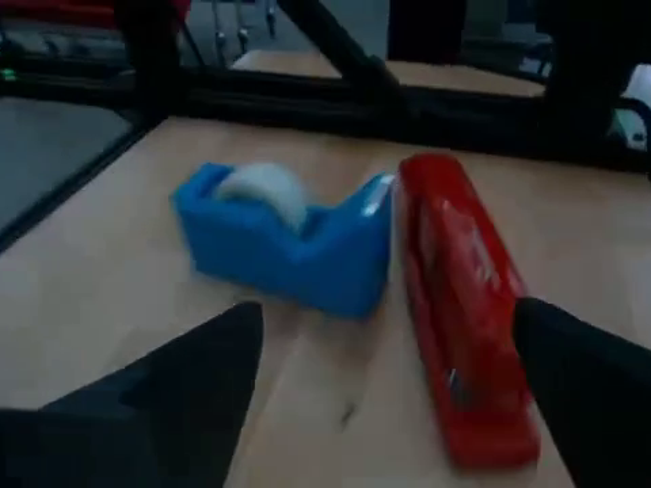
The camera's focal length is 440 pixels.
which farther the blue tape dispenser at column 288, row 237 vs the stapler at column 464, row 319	the blue tape dispenser
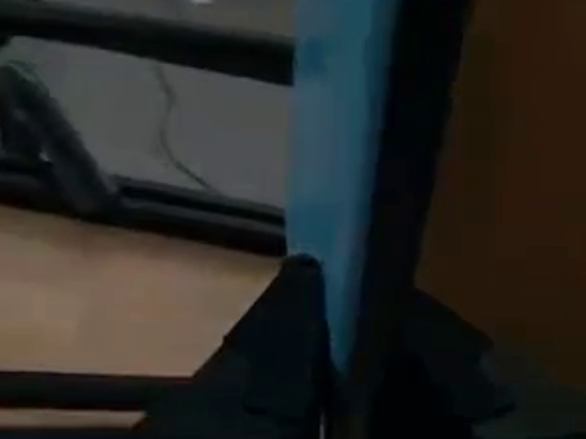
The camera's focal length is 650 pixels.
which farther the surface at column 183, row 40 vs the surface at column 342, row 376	the surface at column 183, row 40
